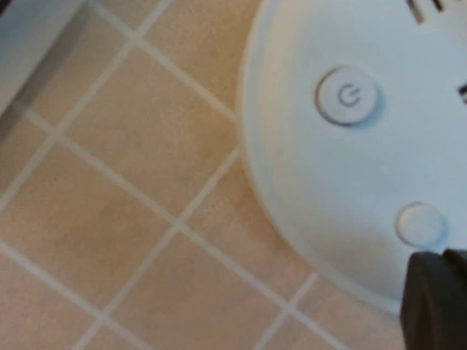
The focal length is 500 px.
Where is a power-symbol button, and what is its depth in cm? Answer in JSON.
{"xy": [348, 96], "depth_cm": 12.8}
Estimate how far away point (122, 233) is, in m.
0.158
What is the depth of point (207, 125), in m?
0.158
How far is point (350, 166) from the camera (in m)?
0.132
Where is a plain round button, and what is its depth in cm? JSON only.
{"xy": [420, 223], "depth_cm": 13.4}
